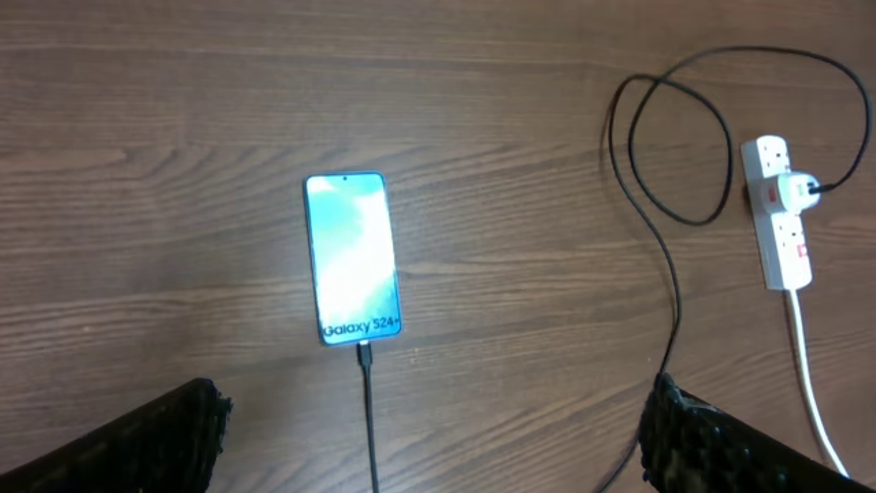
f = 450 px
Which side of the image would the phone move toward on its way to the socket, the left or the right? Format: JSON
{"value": "right"}
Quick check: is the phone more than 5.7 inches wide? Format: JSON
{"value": false}
